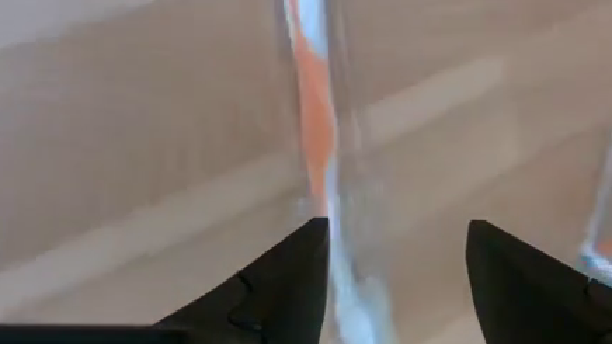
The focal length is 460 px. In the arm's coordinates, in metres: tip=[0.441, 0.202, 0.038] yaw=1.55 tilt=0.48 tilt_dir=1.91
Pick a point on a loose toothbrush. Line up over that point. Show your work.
Loose toothbrush: pixel (316, 113)
Where the gripper would land: (335, 200)
Offset right in the picture ≈ -0.007 m
Offset up in the picture ≈ 0.028 m
Picture right, in the arm's axes = (cos(yaw), sin(yaw)) = (cos(1.55), sin(1.55)) = (0.021, 1.000)
Picture up, in the arm's axes = (-sin(yaw), cos(yaw)) = (-1.000, 0.021)
Move = offset right × picture right + offset up × picture up = -0.007 × (0.021, 1.000) + 0.028 × (-1.000, 0.021) = (-0.028, -0.006) m
Target = tip + move = (0.441, 0.202) + (-0.028, -0.006) = (0.413, 0.196) m
Length of the move = √((-0.028)² + (-0.006)²) = 0.029 m
Lined up before moving (within 0.02 m)? 0.029 ≥ 0.02, so no
